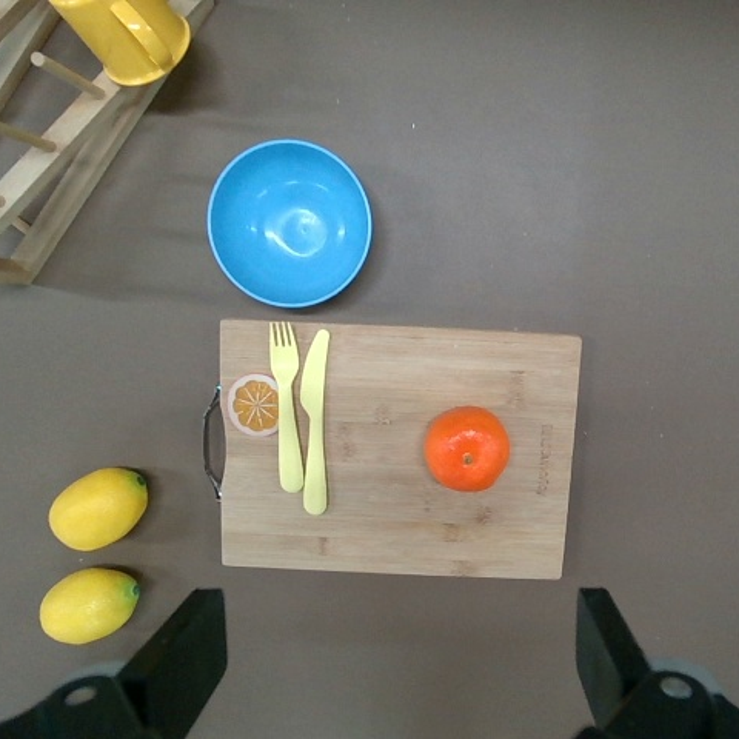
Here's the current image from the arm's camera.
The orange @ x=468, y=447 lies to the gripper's right.
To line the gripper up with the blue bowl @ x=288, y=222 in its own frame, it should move 12 centimeters left and 17 centimeters up.
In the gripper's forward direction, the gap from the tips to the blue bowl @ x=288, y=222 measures 38 centimeters.
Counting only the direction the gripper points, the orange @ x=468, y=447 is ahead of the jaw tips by 33 centimeters.
